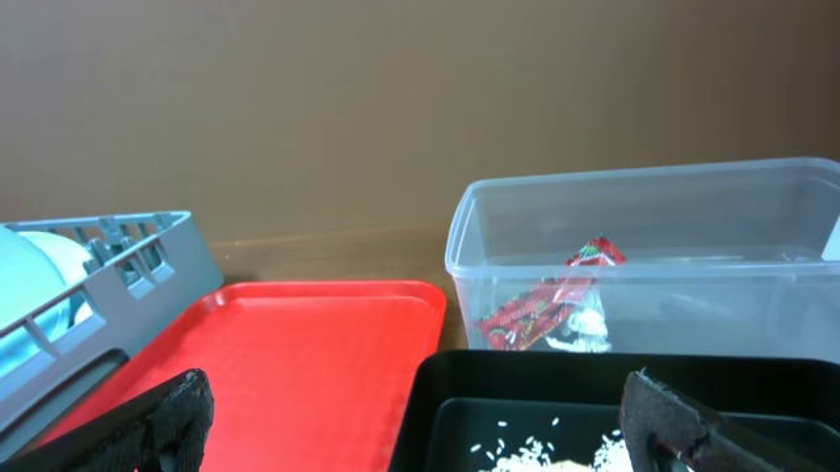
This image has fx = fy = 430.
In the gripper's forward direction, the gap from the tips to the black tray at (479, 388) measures 17.1 cm.
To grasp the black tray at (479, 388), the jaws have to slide right.
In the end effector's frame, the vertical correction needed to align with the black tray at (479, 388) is 16.6 cm down.
